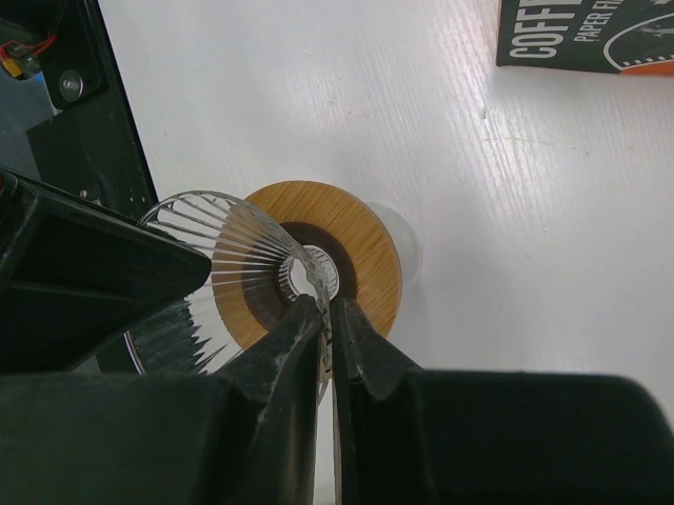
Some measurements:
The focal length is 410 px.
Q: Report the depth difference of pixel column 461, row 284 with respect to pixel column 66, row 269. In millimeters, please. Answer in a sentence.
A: The range offset of pixel column 461, row 284 beyond pixel column 66, row 269 is 197 mm.
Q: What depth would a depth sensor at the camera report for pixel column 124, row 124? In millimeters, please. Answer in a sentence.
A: The camera sees pixel column 124, row 124 at a depth of 401 mm.
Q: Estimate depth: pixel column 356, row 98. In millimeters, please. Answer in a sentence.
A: In camera coordinates, pixel column 356, row 98 has a depth of 326 mm.
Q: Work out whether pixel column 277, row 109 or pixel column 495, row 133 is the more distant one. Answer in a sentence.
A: Of the two, pixel column 277, row 109 and pixel column 495, row 133, the farther is pixel column 277, row 109.
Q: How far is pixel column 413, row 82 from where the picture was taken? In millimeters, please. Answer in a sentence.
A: Measured from the camera, pixel column 413, row 82 is 311 mm away.
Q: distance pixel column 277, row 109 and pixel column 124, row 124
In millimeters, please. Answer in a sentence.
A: The 3D distance between pixel column 277, row 109 and pixel column 124, row 124 comes to 165 mm.
